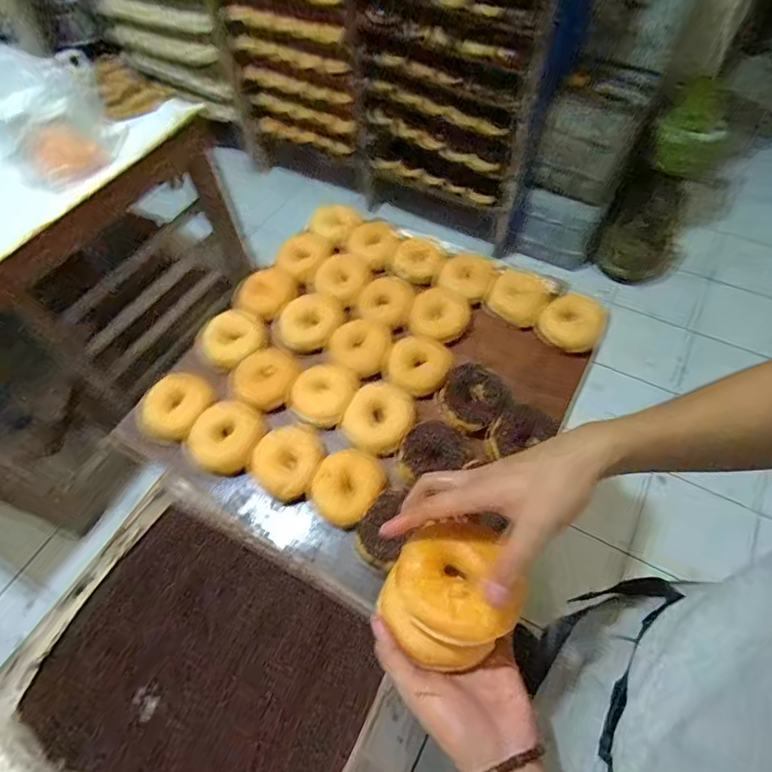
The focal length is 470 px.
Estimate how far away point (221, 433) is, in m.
0.641
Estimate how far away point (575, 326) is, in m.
0.697
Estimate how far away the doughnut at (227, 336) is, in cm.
72.3
